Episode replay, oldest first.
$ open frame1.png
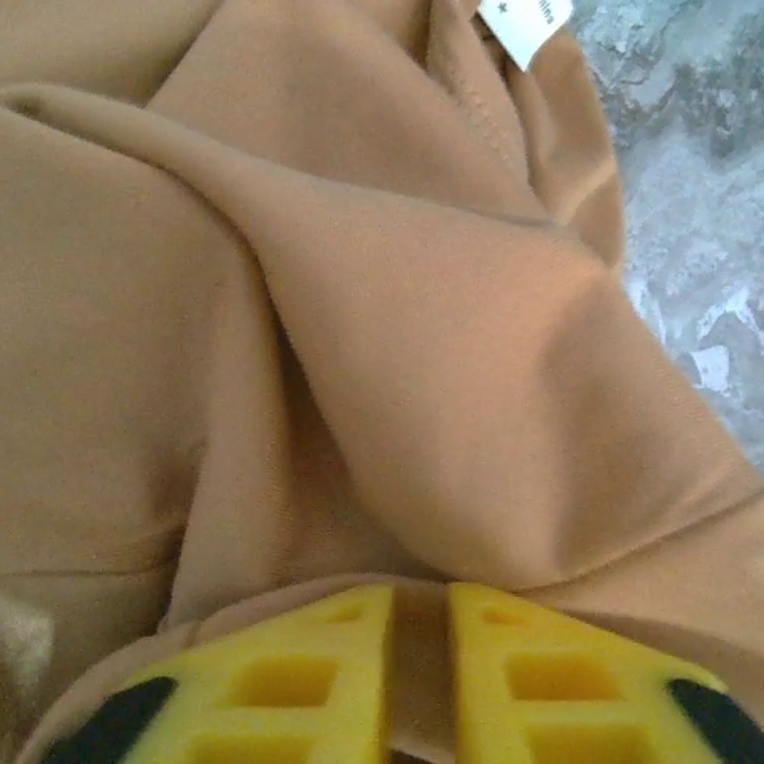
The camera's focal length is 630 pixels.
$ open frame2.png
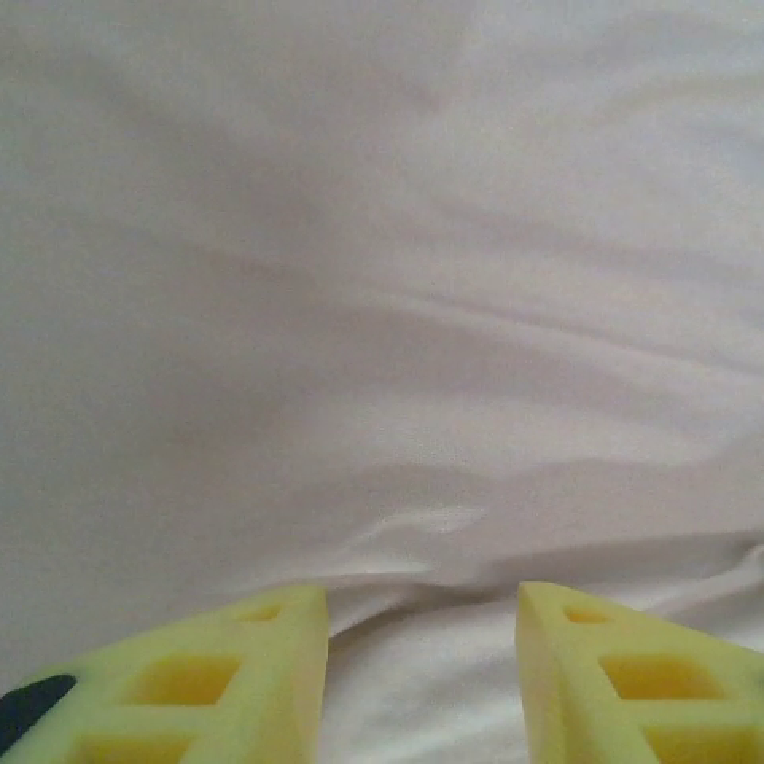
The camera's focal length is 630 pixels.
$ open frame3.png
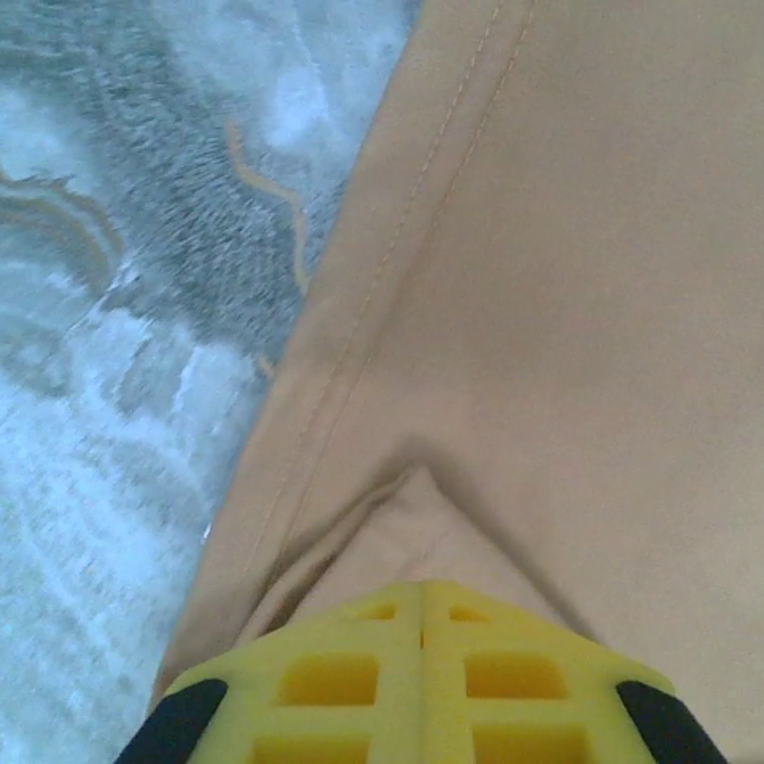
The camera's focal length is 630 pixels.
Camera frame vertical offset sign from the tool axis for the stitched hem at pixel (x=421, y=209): Up.
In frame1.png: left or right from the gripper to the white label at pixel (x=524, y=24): Right.
